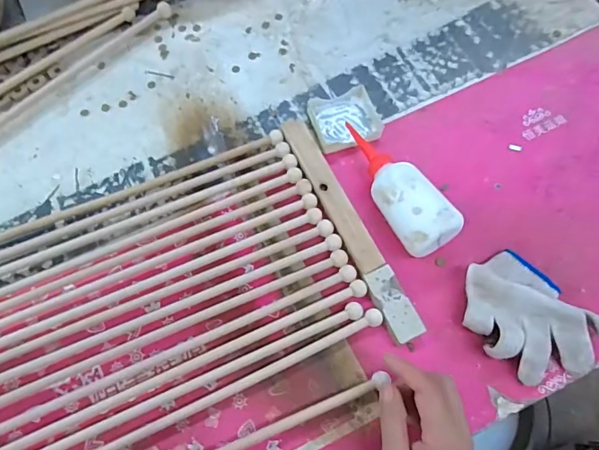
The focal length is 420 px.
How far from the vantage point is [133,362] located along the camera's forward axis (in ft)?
1.362

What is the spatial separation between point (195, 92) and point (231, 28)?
0.114 meters

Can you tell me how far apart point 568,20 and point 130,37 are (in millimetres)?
587

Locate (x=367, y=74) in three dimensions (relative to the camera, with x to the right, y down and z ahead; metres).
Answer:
(0.085, -0.190, 0.583)

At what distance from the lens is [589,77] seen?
57.3cm

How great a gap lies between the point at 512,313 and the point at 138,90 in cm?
52.1

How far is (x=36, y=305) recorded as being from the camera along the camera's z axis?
43.9 cm

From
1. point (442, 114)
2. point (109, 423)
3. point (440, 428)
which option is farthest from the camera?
point (442, 114)

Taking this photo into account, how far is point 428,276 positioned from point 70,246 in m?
0.408

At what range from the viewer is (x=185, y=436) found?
0.387 meters

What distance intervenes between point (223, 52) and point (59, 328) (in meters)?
0.408

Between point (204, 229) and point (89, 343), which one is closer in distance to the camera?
point (89, 343)

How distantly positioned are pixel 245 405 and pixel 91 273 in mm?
228

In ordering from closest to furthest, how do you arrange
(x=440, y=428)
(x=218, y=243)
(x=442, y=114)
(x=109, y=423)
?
(x=440, y=428)
(x=109, y=423)
(x=218, y=243)
(x=442, y=114)

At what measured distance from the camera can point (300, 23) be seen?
24.36 inches

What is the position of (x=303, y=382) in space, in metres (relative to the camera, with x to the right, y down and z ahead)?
(0.004, 0.163, 0.414)

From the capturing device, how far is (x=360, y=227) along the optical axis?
470mm

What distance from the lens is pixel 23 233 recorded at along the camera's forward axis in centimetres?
47.4

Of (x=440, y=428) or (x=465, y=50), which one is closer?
(x=440, y=428)

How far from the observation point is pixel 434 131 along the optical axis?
550 millimetres

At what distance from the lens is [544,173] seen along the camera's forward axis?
0.521 m

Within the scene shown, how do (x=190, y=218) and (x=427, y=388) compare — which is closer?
(x=427, y=388)

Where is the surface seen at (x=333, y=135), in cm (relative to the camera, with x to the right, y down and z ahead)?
(4.0, -10.6, 54.3)
